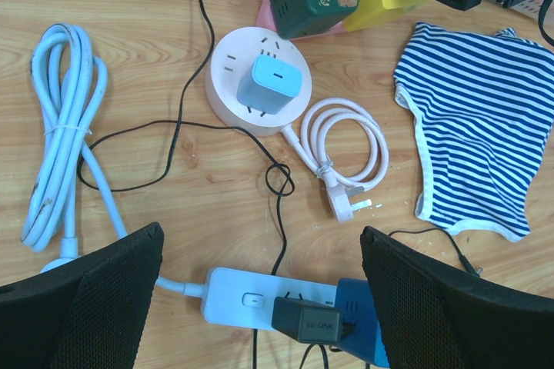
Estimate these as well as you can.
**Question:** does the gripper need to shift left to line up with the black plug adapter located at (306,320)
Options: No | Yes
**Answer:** No

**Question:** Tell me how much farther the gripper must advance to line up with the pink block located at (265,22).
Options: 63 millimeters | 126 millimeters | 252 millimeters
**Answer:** 252 millimeters

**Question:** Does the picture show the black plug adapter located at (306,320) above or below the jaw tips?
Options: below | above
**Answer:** below

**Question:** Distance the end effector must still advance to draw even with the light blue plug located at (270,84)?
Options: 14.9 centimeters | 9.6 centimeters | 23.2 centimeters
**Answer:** 14.9 centimeters

